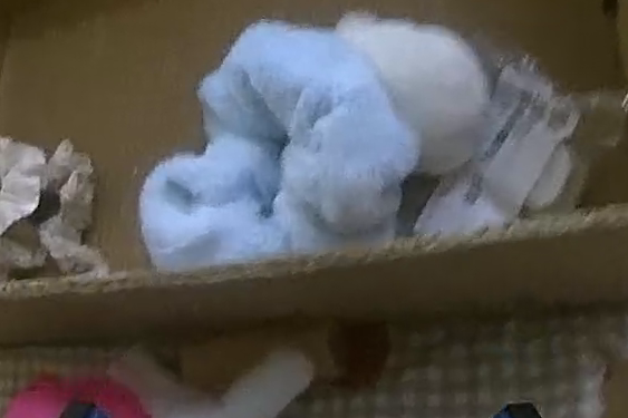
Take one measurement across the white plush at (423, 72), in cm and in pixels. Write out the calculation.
Actual span ≈ 4.5 cm
Opposite edges: (393, 20), (472, 155)
Apparent span = √((472 - 393)² + (155 - 20)²) = 156 px
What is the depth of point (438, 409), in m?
0.18
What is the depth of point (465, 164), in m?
0.20
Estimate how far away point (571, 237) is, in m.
0.10
